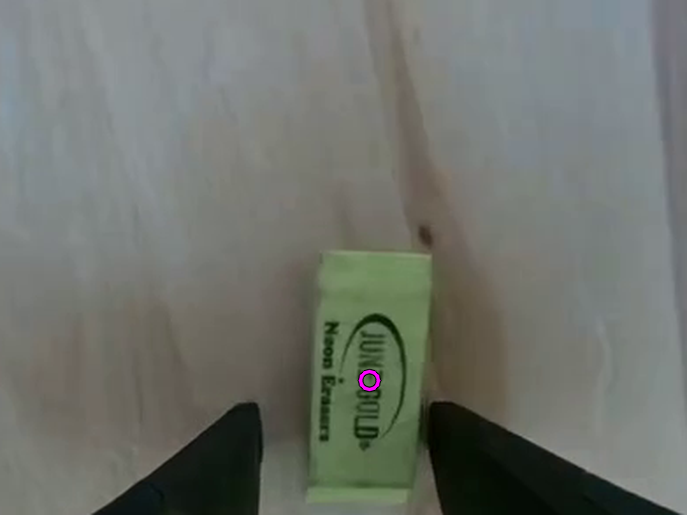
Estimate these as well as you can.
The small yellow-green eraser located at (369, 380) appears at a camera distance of 98 millimeters.
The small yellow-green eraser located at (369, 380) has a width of 19 millimeters.
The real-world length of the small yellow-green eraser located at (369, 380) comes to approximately 44 millimeters.
